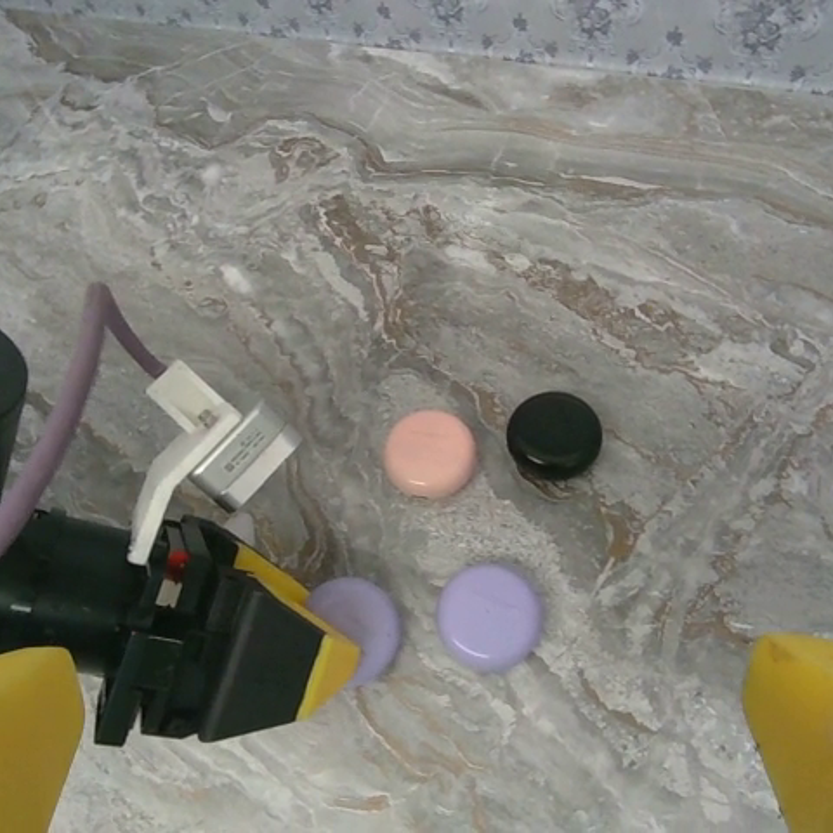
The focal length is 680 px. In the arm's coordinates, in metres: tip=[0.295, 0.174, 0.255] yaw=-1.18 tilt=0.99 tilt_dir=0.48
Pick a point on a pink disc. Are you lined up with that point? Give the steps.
Pink disc: pixel (431, 446)
Where the gripper would land if it went straight down: (492, 777)
Gap right in the image ≈ -0.019 m
Gap up in the image ≈ 0.154 m
Image right, in the arm's axes = (cos(yaw), sin(yaw)) = (cos(-1.18), sin(-1.18)) = (0.381, -0.925)
Image up, in the arm's axes = (-sin(yaw), cos(yaw)) = (0.925, 0.381)
Move = gap right × image right + gap up × image up = -0.019 × (0.381, -0.925) + 0.154 × (0.925, 0.381) = (0.135, 0.076) m
Goal = tip + move = (0.295, 0.174) + (0.135, 0.076) = (0.430, 0.250) m
Distance to move = √(0.135² + 0.076²) = 0.155 m
Lined up (within 0.02 m)? 0.155 ≥ 0.02, so no
